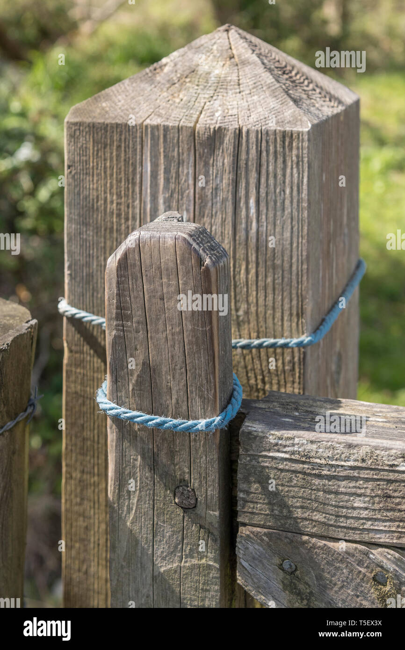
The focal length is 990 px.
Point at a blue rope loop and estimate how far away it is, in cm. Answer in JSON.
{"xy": [253, 341], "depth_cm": 70.9}
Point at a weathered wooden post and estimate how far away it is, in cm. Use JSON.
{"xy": [246, 197], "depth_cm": 69.7}
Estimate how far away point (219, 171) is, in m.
0.698
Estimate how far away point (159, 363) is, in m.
0.614
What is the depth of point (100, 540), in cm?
78.6
